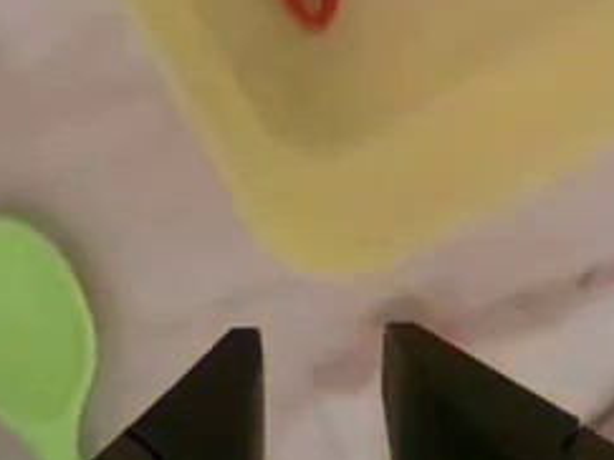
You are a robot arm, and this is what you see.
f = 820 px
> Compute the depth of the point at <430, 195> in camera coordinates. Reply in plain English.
The point at <430, 195> sits 9.1 inches from the camera.
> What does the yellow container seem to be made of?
Plastic
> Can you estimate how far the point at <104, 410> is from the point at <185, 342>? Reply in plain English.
The distance of the point at <185, 342> from the point at <104, 410> is about 1.4 inches.
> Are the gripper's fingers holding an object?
No
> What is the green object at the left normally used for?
Scooping or stirring food
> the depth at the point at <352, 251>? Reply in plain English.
Looking through the camera, the point at <352, 251> is about 9.3 inches away.
